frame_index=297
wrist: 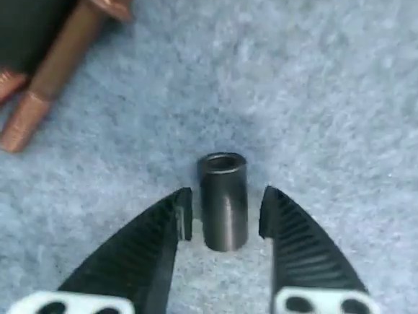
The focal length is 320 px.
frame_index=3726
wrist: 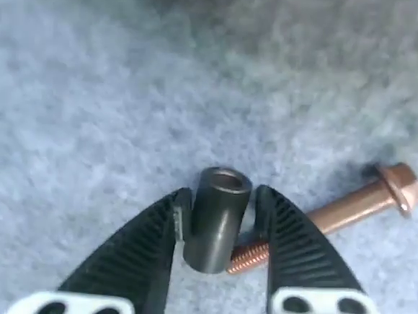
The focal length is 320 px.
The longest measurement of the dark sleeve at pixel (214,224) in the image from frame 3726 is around 0.04 meters.
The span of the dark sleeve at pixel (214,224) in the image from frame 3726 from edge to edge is 0.02 meters.
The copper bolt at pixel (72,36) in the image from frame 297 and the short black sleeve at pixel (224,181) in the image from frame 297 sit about 0.07 meters from each other.
